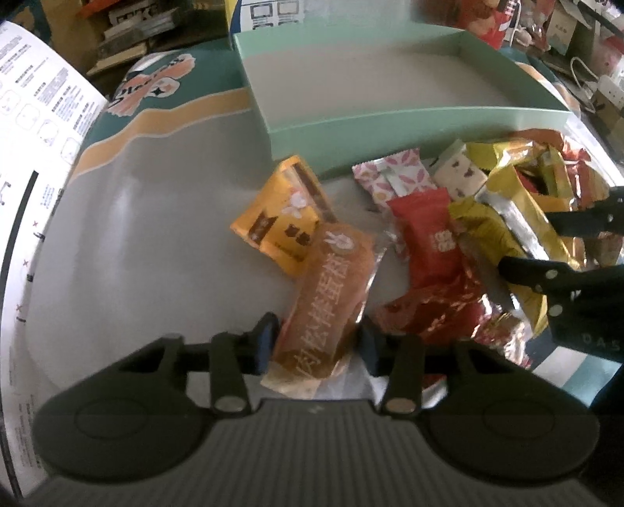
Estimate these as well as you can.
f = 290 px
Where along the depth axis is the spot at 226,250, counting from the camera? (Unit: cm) Depth: 19.5 cm.
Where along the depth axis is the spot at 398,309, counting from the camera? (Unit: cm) Depth: 16.0 cm.
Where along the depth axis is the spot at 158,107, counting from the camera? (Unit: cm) Depth: 28.7 cm.
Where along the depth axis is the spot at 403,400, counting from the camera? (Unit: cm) Depth: 6.2 cm.
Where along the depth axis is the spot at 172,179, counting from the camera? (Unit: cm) Depth: 22.8 cm.
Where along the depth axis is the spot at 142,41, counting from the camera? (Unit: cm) Depth: 38.7 cm.
